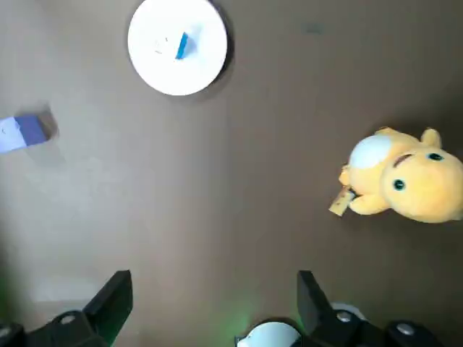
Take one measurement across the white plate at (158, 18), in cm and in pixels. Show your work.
Real size ≈ 18.6 cm
Opposite edges: (128, 47), (226, 47)
Size in the image = 226 - 128 = 98 px
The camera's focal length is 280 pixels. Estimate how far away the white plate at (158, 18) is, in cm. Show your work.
Distance from the camera = focal length * real size / size in the image = 280 * 18.6 / 98 = 53.1 cm
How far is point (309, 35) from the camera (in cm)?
52.9
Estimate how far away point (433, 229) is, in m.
0.633
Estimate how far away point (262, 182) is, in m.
0.611
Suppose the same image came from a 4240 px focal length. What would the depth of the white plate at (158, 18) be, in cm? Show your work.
Distance from the camera = focal length * real size / size in the image = 4240 * 18.6 / 98 = 804.7 cm
